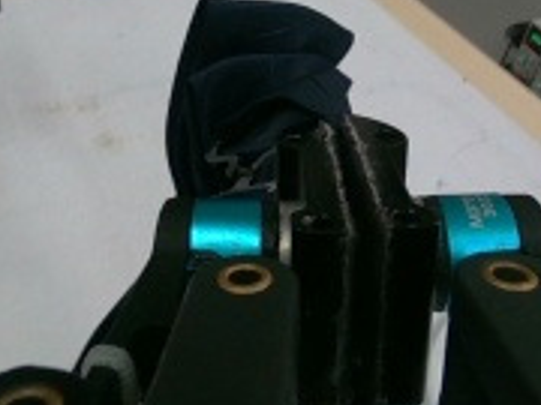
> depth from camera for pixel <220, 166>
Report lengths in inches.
Approximately 6 in.
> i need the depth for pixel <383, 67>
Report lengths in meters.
The depth is 0.47 m.
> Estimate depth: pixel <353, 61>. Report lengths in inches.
19 in.
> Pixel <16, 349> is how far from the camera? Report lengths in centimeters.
28 cm, roughly.
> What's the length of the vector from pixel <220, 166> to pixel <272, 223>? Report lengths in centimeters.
6 cm or so.
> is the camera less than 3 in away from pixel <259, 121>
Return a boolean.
False
